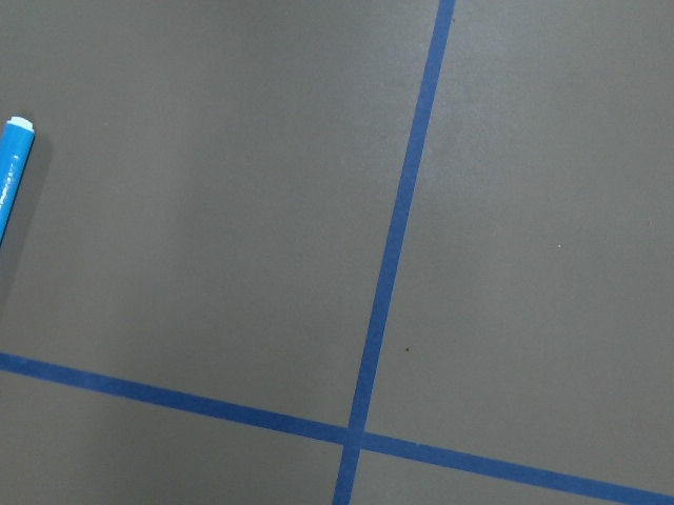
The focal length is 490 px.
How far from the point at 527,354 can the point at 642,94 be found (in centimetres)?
19.1

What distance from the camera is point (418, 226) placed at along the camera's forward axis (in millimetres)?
309

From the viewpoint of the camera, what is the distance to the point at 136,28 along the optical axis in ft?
1.049

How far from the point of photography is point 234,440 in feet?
0.951

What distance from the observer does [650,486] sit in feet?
0.952

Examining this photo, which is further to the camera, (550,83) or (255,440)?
(550,83)

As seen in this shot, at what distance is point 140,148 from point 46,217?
0.234 ft

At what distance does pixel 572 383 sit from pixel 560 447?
0.128 feet

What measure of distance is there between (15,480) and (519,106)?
388 mm

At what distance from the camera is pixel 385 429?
293 millimetres

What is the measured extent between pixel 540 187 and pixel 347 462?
211mm

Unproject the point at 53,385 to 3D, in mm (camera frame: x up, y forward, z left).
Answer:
(-81, 291, 171)

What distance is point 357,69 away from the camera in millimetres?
321

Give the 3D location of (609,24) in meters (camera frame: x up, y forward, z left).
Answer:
(0.154, 0.330, -0.185)

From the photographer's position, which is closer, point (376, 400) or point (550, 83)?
point (376, 400)

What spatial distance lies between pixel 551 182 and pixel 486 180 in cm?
4.3

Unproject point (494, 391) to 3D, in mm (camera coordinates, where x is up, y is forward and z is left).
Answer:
(-87, 298, -96)

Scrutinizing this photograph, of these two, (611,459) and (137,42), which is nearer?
(611,459)

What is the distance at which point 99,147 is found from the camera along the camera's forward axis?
30.9 centimetres

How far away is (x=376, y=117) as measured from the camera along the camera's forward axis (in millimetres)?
317

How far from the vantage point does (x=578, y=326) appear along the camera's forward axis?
0.303 meters
